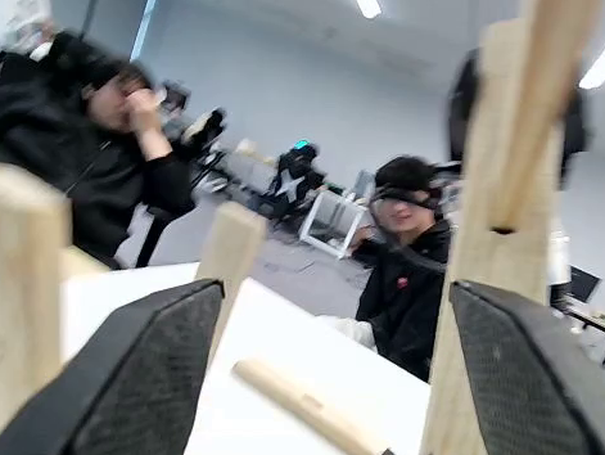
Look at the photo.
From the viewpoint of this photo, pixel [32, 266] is 165 mm away.
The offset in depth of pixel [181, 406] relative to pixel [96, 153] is -1187 mm.
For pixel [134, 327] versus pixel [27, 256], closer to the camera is pixel [134, 327].
